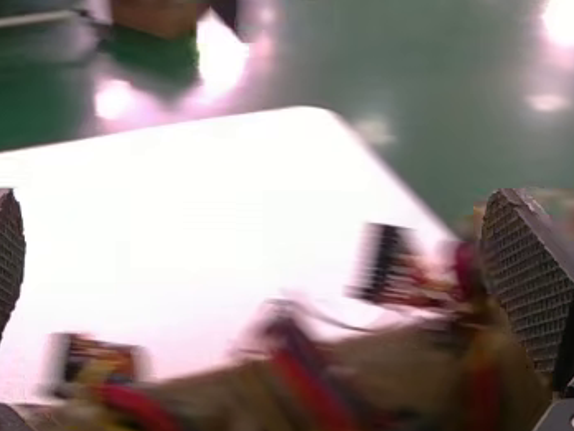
The camera is separated from the point at <81, 25> by 2.96 metres.
The point at <81, 25> lies at a distance from the point at <413, 50> of about 1.38 metres.
The point at <413, 50> lies at roughly 2.87 metres from the camera.
Judging by eye, the point at <211, 416> is 0.36 metres from the camera.
Of the two, the point at <418, 137> and the point at <48, 23>, the one nearest the camera is the point at <418, 137>.
